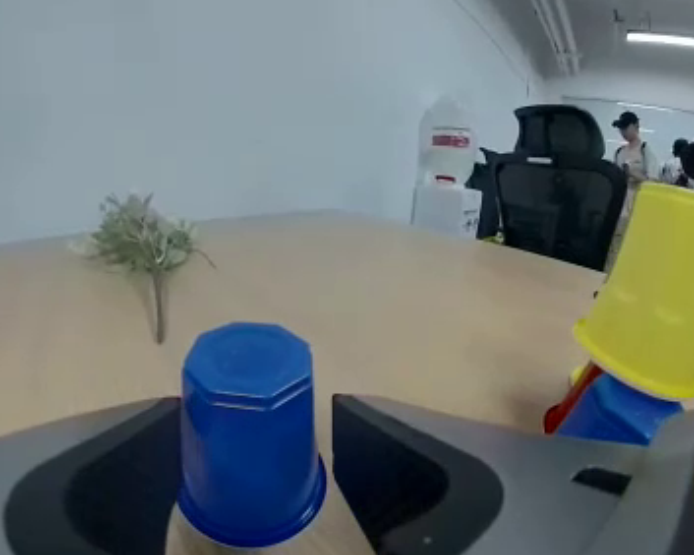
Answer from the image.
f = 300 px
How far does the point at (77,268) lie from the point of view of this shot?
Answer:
316 millimetres
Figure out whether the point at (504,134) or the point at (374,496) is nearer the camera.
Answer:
the point at (374,496)
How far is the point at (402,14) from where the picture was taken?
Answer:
1233 millimetres
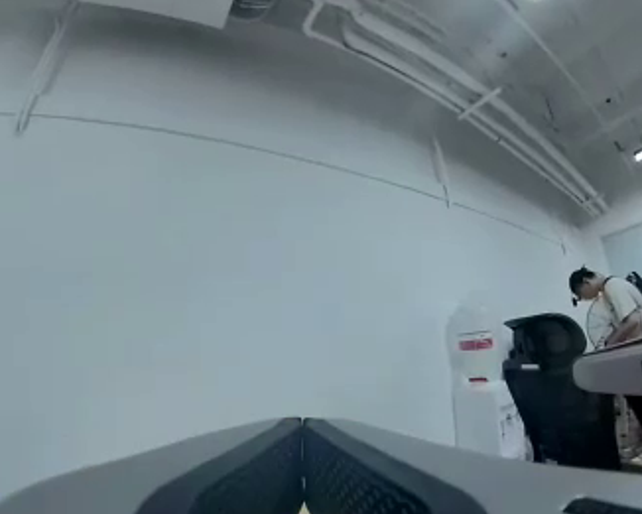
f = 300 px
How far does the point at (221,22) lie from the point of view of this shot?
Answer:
1413 millimetres
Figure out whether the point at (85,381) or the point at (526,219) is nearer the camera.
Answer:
the point at (85,381)
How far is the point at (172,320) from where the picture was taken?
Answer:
1031 millimetres
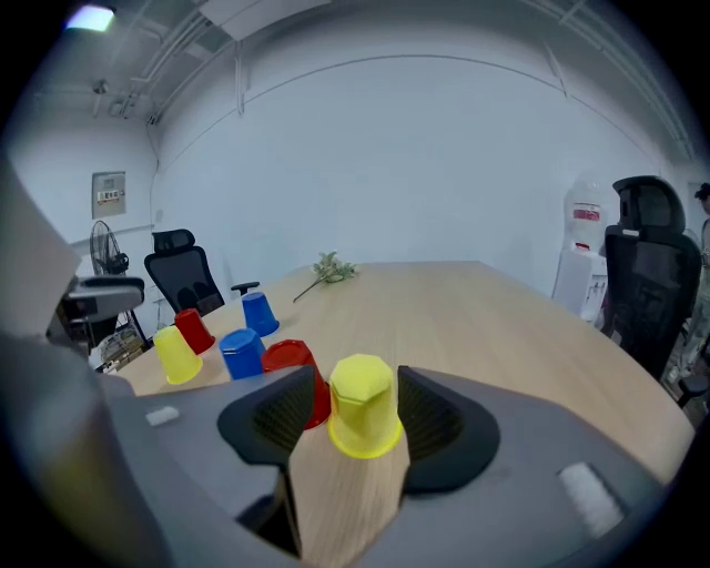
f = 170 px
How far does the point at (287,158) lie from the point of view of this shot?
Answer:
910 millimetres
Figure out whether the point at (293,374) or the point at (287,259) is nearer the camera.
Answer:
the point at (293,374)
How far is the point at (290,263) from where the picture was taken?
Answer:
1146 millimetres
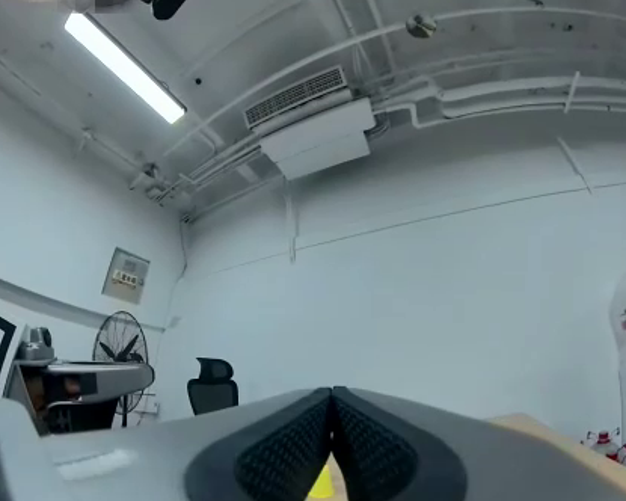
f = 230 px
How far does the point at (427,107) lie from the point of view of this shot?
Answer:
1684 millimetres
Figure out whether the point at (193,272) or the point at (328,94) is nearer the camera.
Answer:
the point at (328,94)
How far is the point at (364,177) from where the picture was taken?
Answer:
2155 millimetres
